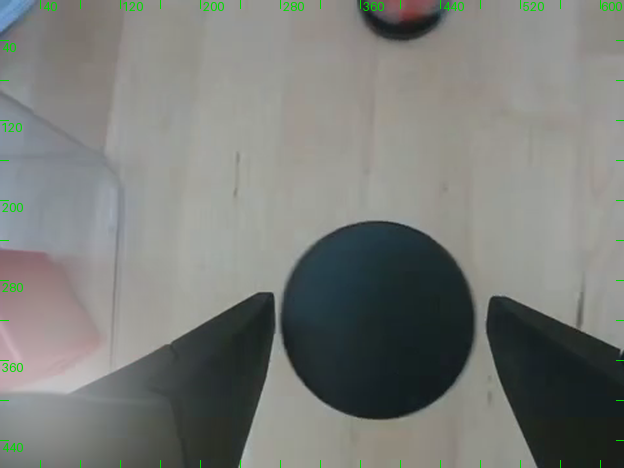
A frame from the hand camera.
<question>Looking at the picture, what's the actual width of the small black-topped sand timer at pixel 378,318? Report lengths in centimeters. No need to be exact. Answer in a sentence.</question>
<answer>The true width of the small black-topped sand timer at pixel 378,318 is 4 centimeters.</answer>
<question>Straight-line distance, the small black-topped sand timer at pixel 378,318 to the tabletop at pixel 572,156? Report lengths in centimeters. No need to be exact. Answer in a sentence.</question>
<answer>distance from the small black-topped sand timer at pixel 378,318 to the tabletop at pixel 572,156 is roughly 15 centimeters</answer>
